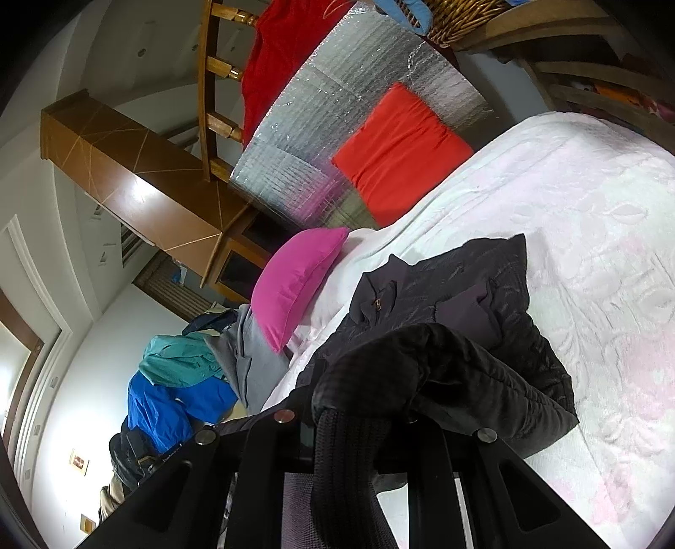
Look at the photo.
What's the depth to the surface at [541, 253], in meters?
Approximately 0.265 meters
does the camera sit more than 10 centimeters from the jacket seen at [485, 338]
Yes
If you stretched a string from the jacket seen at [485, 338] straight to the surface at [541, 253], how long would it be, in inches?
Approximately 6.2 inches
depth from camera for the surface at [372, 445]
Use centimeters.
Approximately 6.9 centimeters
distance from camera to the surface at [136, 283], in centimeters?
Approximately 332.5 centimeters
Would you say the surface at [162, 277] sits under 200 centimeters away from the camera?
No
